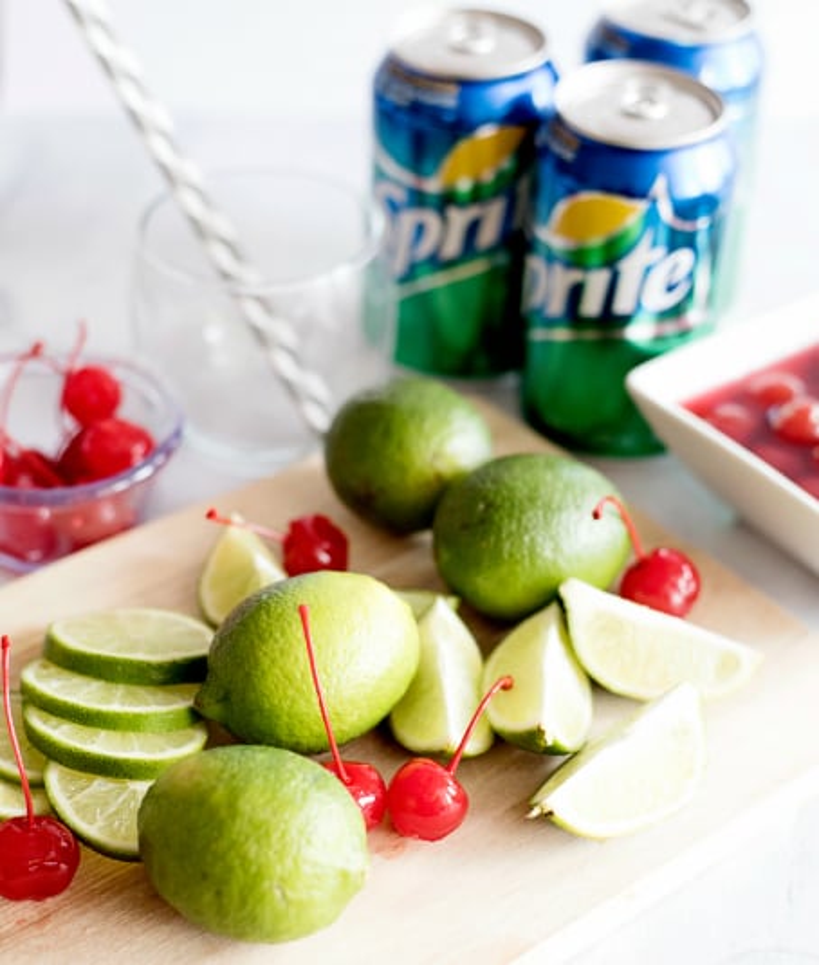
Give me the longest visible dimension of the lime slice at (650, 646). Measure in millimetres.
52
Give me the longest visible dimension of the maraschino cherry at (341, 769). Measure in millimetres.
60
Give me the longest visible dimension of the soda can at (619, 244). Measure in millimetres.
118
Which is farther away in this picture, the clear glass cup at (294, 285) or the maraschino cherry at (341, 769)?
clear glass cup
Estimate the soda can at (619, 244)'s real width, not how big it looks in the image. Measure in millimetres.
58
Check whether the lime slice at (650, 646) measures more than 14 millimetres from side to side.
Yep.
